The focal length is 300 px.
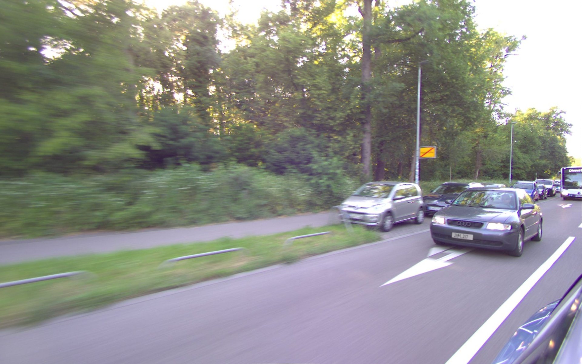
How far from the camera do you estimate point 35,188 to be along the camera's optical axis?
22.9 feet

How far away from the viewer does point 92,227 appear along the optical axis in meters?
7.60

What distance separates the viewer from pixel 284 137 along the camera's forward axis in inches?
612

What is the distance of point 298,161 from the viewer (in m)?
14.4

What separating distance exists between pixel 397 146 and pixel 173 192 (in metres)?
17.3

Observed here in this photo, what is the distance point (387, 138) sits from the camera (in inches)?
848

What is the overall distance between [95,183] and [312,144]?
939 cm

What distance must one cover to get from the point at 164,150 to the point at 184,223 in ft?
11.2

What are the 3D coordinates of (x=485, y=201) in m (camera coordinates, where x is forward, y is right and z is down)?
(8.25, 5.45, 0.60)

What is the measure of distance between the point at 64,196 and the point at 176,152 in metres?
4.27

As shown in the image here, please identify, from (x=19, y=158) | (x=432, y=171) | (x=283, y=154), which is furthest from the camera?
(x=432, y=171)

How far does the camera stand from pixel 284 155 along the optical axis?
557 inches

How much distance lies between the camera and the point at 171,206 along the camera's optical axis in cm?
882

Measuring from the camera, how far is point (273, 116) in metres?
19.9

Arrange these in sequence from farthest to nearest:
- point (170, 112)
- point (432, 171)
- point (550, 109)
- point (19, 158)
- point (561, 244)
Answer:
point (550, 109) > point (432, 171) > point (170, 112) > point (19, 158) > point (561, 244)

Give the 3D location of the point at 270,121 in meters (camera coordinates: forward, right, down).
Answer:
(22.07, -1.21, -4.05)

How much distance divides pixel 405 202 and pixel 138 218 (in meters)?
7.95

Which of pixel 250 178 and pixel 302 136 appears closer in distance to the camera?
pixel 250 178

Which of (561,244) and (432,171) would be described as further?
(432,171)

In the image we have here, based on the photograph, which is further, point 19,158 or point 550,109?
point 550,109

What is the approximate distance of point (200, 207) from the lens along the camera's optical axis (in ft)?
29.7

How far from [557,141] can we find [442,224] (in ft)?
200

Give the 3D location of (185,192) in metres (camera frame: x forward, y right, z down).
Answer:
(9.78, -3.30, 0.45)
